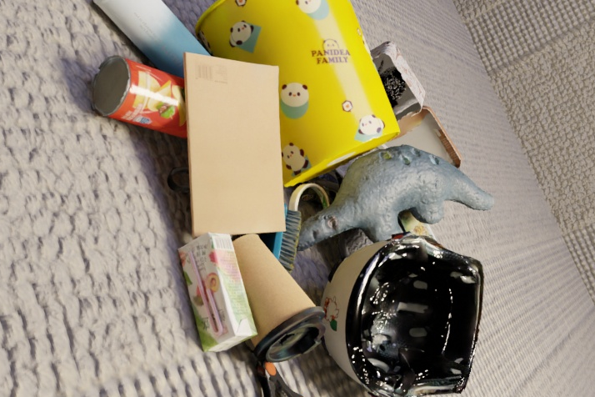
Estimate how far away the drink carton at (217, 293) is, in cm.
84.4
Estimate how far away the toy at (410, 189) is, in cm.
114.3
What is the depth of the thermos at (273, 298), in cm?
88.3
